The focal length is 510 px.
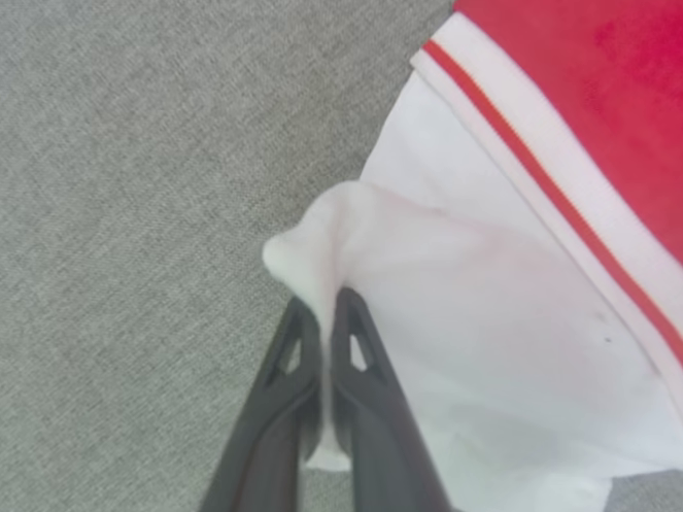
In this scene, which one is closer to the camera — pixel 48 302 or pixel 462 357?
pixel 462 357

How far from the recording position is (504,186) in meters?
0.142

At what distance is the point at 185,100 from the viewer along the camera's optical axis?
15.2 centimetres

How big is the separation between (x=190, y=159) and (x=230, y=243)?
28mm

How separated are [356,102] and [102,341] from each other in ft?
0.346

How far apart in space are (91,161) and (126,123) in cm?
1.6

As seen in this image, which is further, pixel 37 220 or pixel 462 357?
pixel 37 220

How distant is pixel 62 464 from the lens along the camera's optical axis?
0.158 meters

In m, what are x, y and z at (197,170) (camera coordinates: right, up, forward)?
(-0.043, 0.025, 0.151)

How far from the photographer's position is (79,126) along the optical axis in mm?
158

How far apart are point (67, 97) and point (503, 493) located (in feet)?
0.586

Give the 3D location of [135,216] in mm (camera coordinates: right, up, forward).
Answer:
(-62, 12, 154)

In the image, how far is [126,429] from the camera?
0.155 metres

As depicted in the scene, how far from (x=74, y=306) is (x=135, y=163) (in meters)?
0.048

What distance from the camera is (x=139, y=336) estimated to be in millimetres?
154

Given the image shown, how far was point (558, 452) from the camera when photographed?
0.141m

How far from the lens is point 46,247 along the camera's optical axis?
15.9 centimetres

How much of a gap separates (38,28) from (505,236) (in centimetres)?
15.9

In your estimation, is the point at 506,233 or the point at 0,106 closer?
the point at 506,233

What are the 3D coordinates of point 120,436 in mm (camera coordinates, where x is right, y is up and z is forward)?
(-69, -56, 155)

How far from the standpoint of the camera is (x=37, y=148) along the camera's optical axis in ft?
0.525
